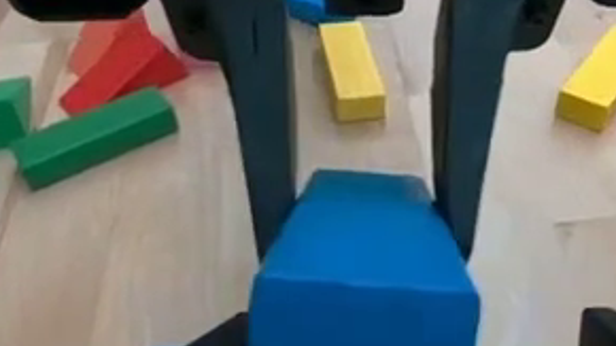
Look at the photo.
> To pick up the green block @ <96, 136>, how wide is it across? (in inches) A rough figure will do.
That'd be about 1 inch.
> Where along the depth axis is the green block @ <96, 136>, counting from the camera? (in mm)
317 millimeters from the camera.
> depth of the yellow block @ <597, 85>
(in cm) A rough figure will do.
34 centimeters from the camera.
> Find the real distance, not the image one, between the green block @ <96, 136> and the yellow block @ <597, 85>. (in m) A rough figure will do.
Somewhere around 0.24 meters.
